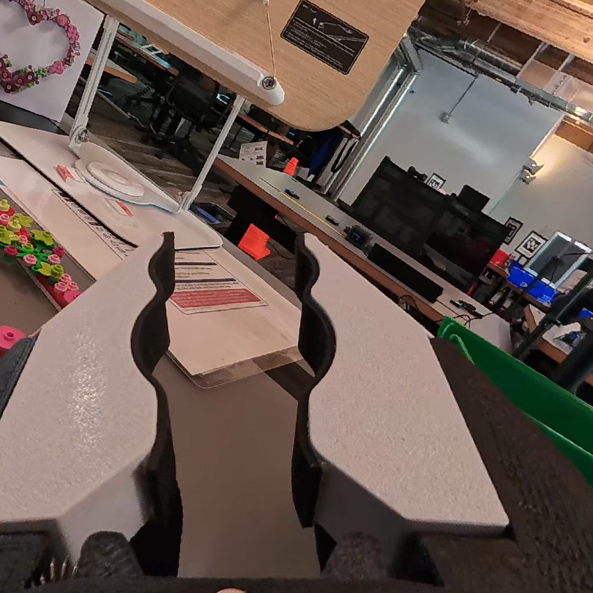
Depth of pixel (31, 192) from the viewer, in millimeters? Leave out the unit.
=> 367
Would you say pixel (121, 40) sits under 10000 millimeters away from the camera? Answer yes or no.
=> Yes.
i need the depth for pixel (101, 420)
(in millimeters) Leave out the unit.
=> 74
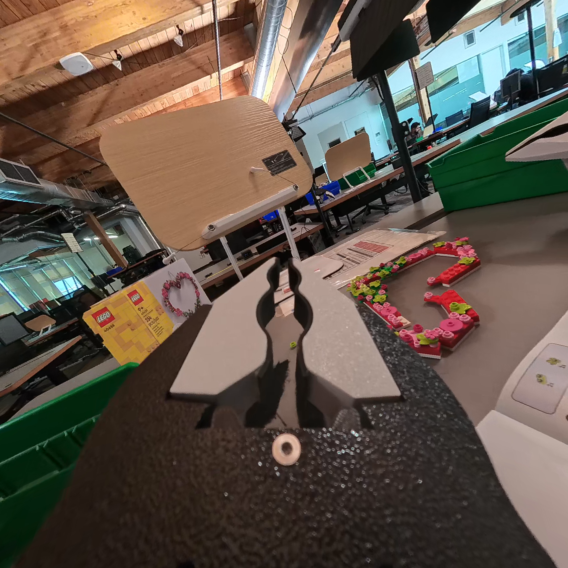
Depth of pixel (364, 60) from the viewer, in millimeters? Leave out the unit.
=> 464
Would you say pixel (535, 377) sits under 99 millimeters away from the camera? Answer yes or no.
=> No.
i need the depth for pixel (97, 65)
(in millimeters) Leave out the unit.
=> 3034
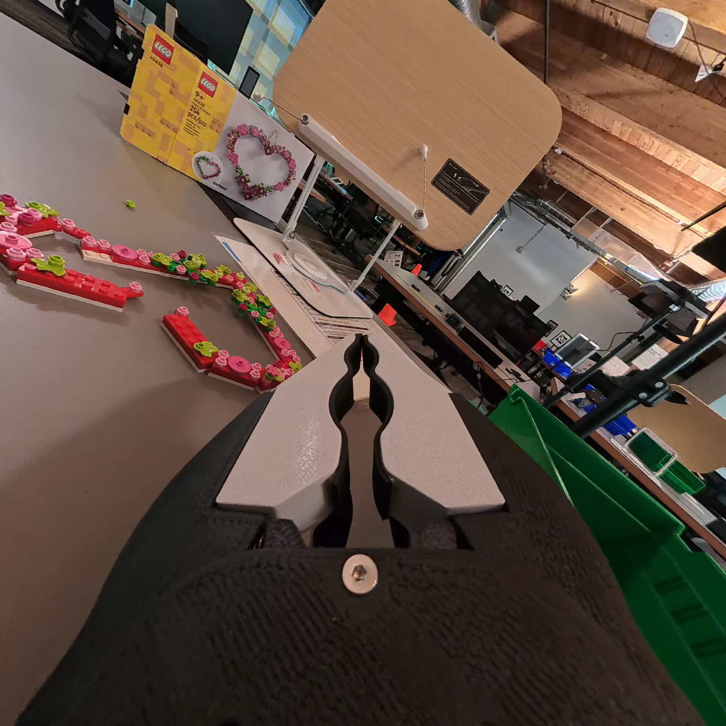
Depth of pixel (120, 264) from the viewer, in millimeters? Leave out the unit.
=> 232
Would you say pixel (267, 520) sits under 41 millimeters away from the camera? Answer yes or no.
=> No.
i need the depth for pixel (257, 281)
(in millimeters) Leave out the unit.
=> 359
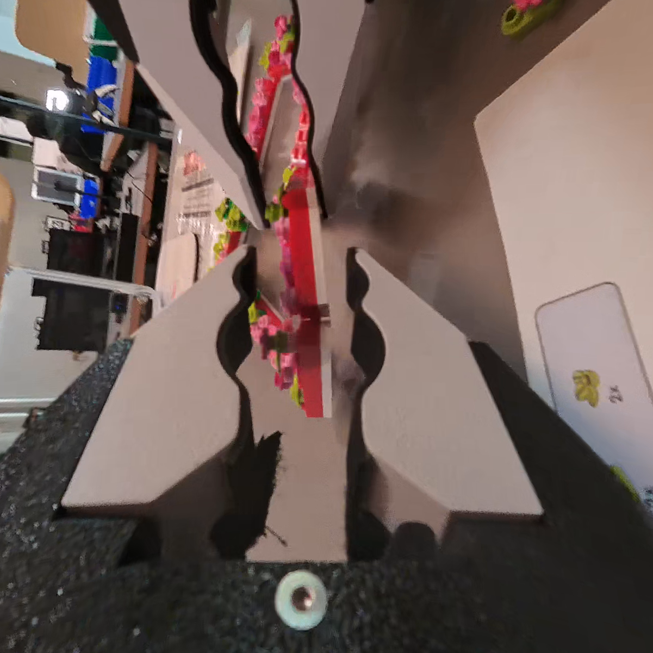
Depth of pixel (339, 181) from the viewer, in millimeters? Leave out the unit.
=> 145
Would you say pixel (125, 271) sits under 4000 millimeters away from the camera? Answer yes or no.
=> Yes.
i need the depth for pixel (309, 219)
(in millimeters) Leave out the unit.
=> 136
